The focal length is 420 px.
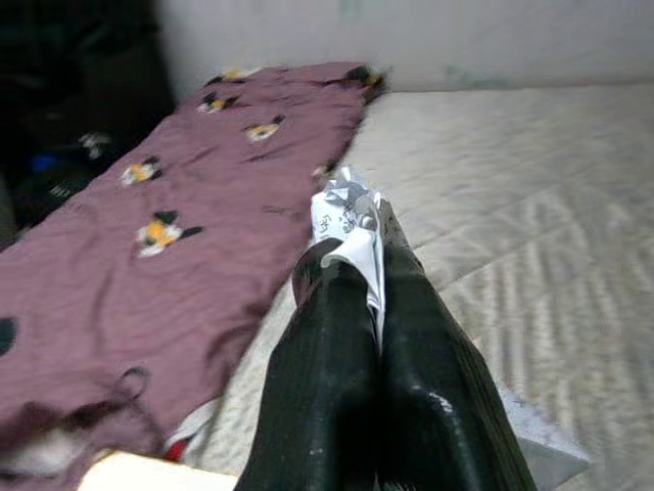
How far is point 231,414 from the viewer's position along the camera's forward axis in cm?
49.4

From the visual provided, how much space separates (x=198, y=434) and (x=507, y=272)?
46.9 centimetres

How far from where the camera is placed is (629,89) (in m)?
1.062

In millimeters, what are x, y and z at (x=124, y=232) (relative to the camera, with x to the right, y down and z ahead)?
(-385, -21, 800)

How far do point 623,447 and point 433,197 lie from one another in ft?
1.602

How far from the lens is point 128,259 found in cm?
72.6

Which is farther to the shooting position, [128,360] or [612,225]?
[612,225]

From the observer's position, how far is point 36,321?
2.086 ft

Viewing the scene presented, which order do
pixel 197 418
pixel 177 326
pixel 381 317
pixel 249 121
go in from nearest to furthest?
1. pixel 381 317
2. pixel 197 418
3. pixel 177 326
4. pixel 249 121

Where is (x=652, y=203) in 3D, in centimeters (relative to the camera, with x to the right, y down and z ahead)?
(55.9, -7.0, 70.7)

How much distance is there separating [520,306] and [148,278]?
0.566 metres

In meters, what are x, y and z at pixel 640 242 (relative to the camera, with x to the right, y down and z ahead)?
(0.482, -0.002, 0.633)

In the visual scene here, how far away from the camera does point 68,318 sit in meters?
0.626

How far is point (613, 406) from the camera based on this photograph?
44.2 centimetres

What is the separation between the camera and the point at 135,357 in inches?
21.47

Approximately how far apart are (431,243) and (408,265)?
634 mm

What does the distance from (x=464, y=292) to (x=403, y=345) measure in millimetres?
572

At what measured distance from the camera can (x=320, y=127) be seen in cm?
103.1

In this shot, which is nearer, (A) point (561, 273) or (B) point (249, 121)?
(A) point (561, 273)

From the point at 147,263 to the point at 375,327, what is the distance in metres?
0.721

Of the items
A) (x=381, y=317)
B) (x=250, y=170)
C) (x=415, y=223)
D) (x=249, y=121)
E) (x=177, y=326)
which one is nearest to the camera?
(x=381, y=317)

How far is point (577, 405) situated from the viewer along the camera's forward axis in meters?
0.447

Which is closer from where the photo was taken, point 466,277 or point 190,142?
point 466,277
